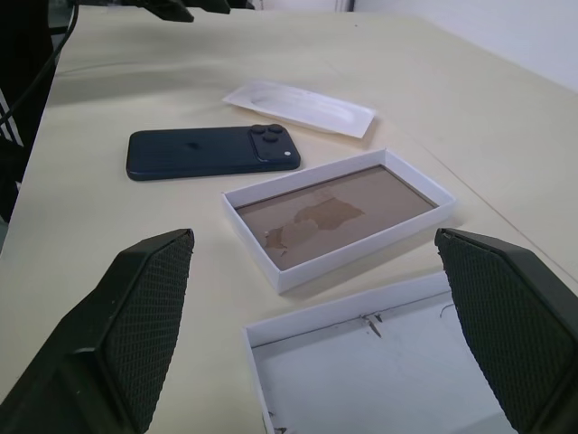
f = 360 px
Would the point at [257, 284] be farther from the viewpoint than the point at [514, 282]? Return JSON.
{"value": true}
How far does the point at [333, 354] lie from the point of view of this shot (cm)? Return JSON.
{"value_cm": 19.7}
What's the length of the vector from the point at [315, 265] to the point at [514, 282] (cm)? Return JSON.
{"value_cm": 16.7}
